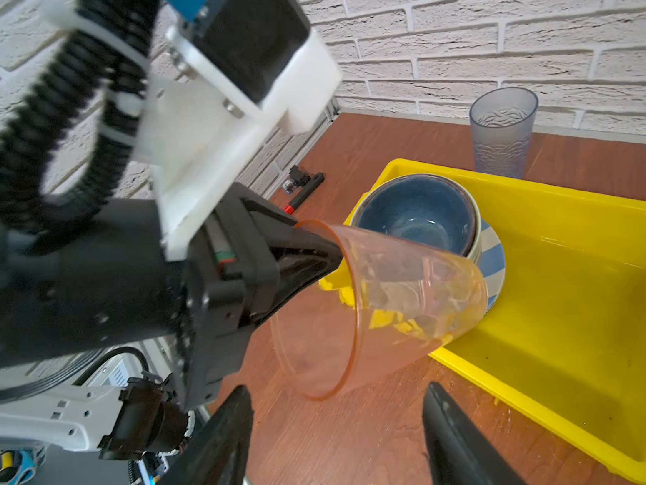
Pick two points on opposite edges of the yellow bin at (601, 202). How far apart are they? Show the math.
True size: about 24.8 cm
Edges: (512, 407), (550, 185)
Size in pixels = sqrt((550 - 512)^2 + (407 - 185)^2) = 225 px
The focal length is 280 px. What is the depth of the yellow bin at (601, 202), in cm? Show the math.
Distance from the camera = focal length * true size / size in pixels = 280 * 24.8 / 225 = 30.9 cm
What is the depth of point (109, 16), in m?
0.07
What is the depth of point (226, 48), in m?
0.09
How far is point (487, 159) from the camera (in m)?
0.43
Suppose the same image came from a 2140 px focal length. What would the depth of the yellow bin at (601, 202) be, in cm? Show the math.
Distance from the camera = focal length * true size / size in pixels = 2140 * 24.8 / 225 = 235.9 cm
